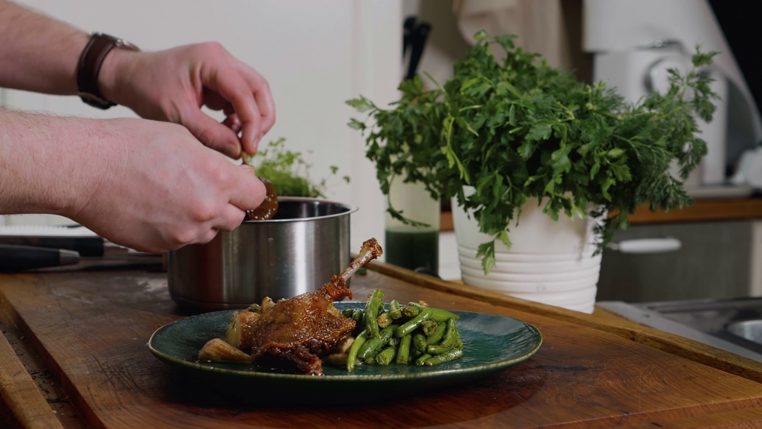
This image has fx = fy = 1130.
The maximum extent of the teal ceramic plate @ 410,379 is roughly 0.26 metres.
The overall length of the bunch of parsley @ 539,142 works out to 0.31 metres.
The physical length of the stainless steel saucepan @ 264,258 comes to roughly 0.16 metres.
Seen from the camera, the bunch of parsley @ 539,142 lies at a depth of 0.98 metres.
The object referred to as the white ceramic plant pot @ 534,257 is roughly 0.14 metres long.
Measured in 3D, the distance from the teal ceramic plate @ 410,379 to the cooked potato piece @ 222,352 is 0.14 metres.
